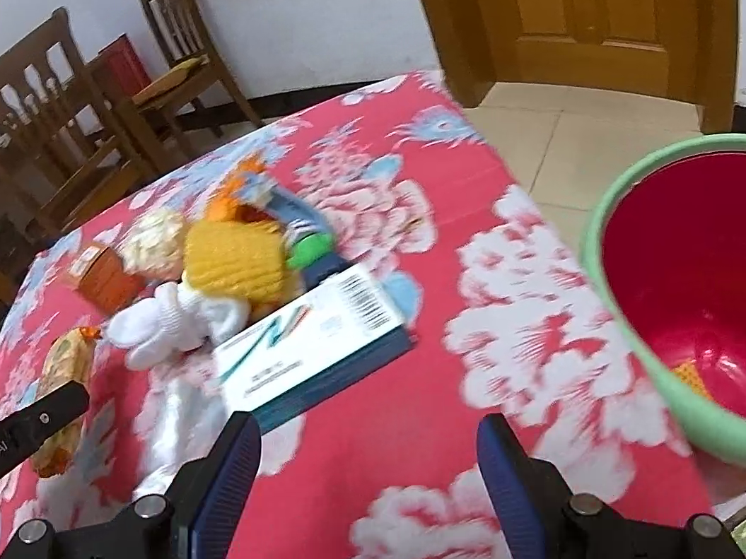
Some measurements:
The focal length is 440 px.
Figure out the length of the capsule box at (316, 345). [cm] Around 9.2cm long.
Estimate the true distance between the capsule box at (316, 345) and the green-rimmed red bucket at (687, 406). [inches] Estimated: 6.9in.
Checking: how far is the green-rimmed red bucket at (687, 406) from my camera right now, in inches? Roughly 6.1in from the viewpoint.
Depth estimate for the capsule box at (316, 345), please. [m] It's 0.195m away.
